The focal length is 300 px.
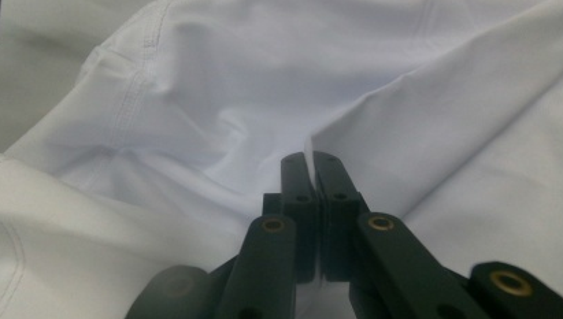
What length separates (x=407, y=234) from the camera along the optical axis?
6.5cm

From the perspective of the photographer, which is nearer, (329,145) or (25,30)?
(329,145)

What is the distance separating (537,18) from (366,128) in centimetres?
10.1

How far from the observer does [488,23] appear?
0.15 m

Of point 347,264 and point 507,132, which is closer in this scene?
point 347,264

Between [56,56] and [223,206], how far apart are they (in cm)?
18.1

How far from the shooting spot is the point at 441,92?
0.13 meters

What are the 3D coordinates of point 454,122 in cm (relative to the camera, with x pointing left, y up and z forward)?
(-6.8, 1.5, 11.7)

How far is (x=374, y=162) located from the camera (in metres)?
0.11

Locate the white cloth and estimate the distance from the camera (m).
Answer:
[266,70], 0.143 m

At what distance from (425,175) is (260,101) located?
0.255 feet

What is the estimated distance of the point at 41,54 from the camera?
0.663 ft

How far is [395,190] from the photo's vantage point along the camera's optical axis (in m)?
0.10

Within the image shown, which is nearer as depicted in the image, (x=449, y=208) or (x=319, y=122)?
(x=449, y=208)

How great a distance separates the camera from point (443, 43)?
0.492ft

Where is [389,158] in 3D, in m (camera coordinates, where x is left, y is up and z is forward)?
(-0.041, 0.001, 0.112)

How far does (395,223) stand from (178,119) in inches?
4.27

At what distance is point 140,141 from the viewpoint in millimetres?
138
